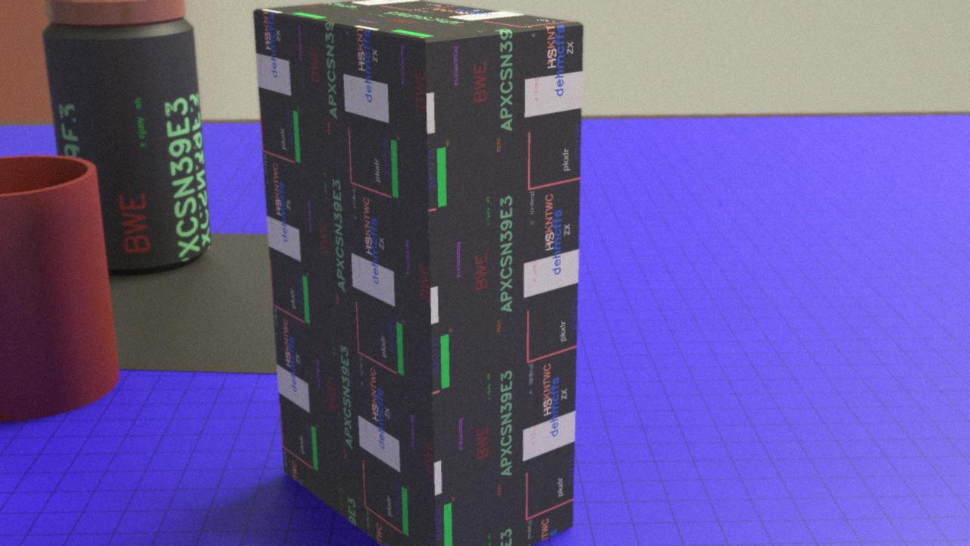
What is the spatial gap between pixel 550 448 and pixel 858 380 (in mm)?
192

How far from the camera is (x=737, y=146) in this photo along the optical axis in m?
0.94

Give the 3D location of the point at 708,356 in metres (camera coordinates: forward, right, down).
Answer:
(0.540, 0.101, 0.038)

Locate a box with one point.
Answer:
(425,263)

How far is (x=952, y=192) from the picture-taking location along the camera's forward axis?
2.643ft

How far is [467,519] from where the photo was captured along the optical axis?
367mm

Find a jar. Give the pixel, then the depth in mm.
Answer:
(132, 124), 618 mm

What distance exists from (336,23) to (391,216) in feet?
0.19

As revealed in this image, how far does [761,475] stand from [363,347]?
16.0 centimetres

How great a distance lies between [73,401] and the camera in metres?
0.49

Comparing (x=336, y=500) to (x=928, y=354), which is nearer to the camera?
(x=336, y=500)

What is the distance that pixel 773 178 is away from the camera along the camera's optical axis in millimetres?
845

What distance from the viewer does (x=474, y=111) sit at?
32.9cm

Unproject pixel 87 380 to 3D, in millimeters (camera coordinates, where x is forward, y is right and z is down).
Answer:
(491, -164, 44)

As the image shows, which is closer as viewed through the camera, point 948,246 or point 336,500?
point 336,500

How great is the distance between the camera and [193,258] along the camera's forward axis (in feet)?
2.17

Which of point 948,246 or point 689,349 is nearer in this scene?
point 689,349

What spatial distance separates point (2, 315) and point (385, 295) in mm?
193

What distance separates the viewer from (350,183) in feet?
1.17
